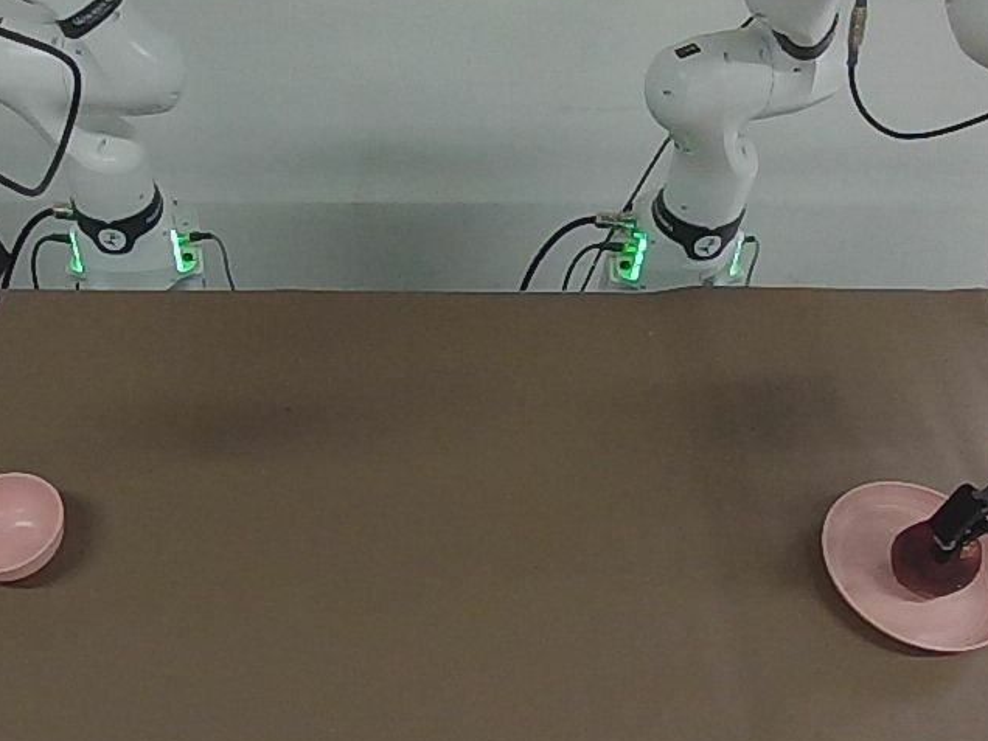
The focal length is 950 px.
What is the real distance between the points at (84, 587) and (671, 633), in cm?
60.1
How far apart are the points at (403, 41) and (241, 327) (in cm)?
73.2
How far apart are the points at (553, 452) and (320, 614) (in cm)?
33.2
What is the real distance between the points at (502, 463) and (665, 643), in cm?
26.7
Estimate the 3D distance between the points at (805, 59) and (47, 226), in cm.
104.3
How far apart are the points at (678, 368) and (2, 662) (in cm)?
83.1
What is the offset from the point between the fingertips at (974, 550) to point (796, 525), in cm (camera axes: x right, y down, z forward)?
-12.6, -1.7, 10.9
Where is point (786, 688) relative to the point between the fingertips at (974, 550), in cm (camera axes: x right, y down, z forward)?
-18.0, 13.4, 0.3
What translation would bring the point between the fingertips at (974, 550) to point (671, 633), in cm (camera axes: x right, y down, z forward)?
-27.9, 8.7, 4.3
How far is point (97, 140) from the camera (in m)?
1.206
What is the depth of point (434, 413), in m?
1.130
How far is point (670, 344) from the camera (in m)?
1.193
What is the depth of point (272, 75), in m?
1.687
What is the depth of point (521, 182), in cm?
189.6
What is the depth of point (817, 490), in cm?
105.8
